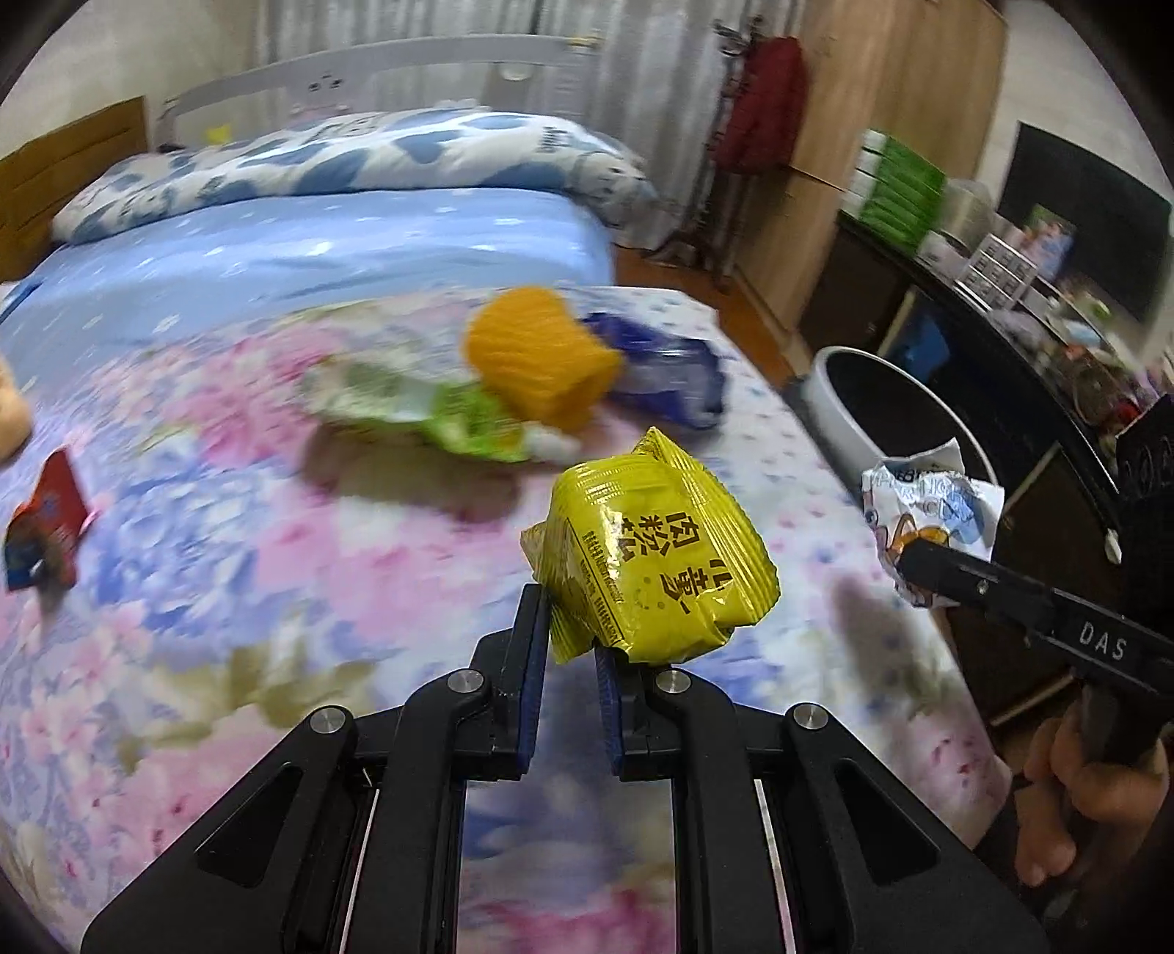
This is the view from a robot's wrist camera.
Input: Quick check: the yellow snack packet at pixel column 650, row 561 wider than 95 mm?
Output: no
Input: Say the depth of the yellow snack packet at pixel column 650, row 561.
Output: Depth: 87 mm.
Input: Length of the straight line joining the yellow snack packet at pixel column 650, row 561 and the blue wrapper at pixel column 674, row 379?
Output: Roughly 168 mm in a straight line.
